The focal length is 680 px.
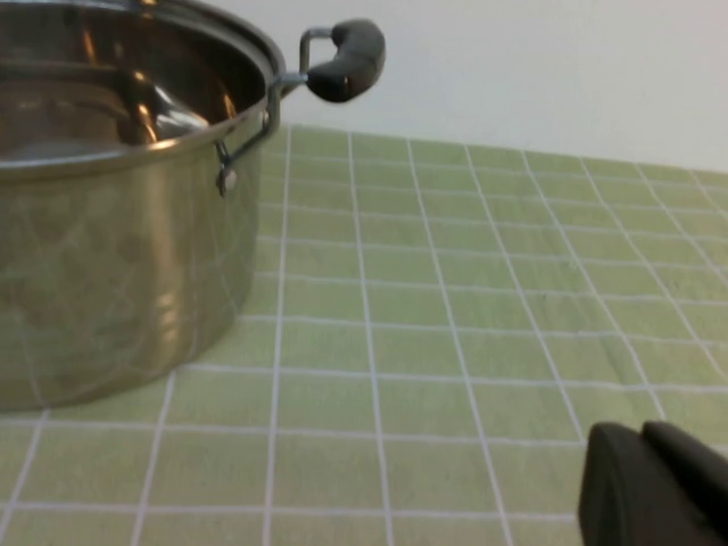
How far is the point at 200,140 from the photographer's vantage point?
0.267 metres

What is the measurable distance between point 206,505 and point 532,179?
0.397 meters

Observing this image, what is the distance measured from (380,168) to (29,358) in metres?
0.328

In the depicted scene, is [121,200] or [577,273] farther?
[577,273]

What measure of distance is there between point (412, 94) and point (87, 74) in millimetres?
270

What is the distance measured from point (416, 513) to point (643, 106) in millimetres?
449

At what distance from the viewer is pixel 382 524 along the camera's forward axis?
11.42 inches

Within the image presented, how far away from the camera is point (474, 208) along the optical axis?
51.9cm

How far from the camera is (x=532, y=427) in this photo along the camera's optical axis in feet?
1.136

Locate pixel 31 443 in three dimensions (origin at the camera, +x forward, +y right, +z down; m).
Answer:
(0.300, -0.142, 0.066)

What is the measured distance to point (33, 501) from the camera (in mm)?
279

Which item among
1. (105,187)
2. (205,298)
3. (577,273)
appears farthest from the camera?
(577,273)

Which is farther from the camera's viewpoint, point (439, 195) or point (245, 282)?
point (439, 195)

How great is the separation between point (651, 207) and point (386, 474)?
1.194ft

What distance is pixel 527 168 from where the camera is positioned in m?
0.585

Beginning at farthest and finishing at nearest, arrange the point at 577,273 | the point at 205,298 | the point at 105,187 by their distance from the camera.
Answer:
the point at 577,273 → the point at 205,298 → the point at 105,187

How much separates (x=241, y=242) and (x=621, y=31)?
15.19 inches

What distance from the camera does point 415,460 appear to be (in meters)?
0.320

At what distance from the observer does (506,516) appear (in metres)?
0.302

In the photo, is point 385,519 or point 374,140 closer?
point 385,519

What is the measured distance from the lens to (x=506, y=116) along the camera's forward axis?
0.596 meters

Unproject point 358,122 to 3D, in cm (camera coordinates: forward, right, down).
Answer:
(59.6, 0.1, -14.8)

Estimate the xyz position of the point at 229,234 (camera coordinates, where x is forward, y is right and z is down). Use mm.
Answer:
(327, -62, -27)
